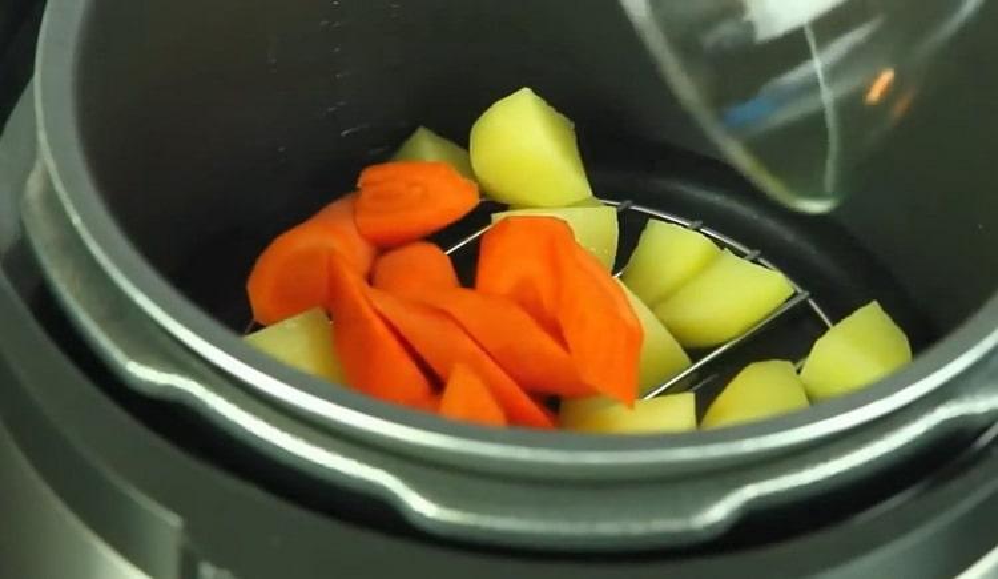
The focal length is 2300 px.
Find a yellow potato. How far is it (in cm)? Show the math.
Position in the image: (723, 301)
Opposite edges: (665, 325), (785, 276)
Apparent span = √((785 − 665)² + (325 − 276)²) = 130 px
Actual span ≈ 4.0 cm
Distance = focal length × actual span ÷ apparent span = 2300 × 4.0 ÷ 130 = 70.8 cm
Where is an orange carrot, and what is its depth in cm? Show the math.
Position in the image: (455, 352)
Opposite edges: (370, 289), (552, 426)
Apparent span = √((552 − 370)² + (426 − 289)²) = 228 px
Actual span ≈ 6.5 cm
Distance = focal length × actual span ÷ apparent span = 2300 × 6.5 ÷ 228 = 65.6 cm
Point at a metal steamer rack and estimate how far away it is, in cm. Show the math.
Position in the image: (728, 245)
Opposite edges: (486, 226), (827, 328)
Apparent span = √((827 − 486)² + (328 − 226)²) = 356 px
Actual span ≈ 11.4 cm
Distance = focal length × actual span ÷ apparent span = 2300 × 11.4 ÷ 356 = 73.7 cm
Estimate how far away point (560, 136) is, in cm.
74.1
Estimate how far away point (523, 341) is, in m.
0.66
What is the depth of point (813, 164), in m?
0.73
